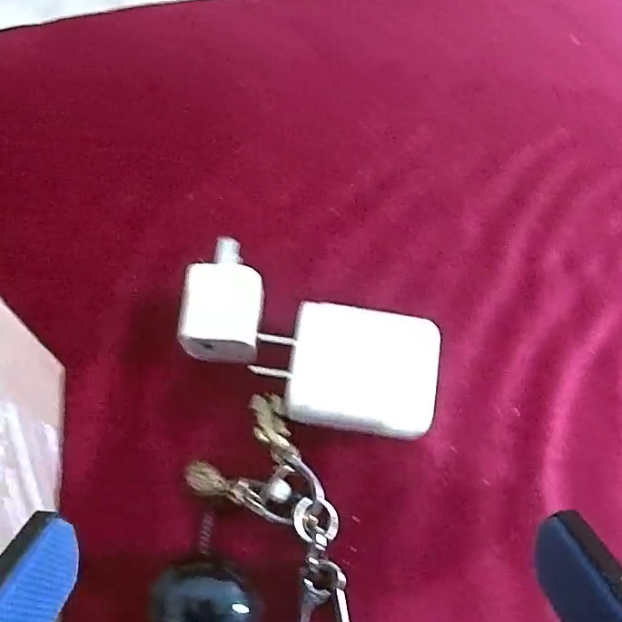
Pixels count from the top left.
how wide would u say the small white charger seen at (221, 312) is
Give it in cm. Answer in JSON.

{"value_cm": 3.0}

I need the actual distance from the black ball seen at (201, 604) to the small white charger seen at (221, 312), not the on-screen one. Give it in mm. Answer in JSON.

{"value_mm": 102}

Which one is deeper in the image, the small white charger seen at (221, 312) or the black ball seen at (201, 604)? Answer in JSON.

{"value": "small white charger"}

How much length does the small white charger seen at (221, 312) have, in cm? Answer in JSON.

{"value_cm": 4.8}

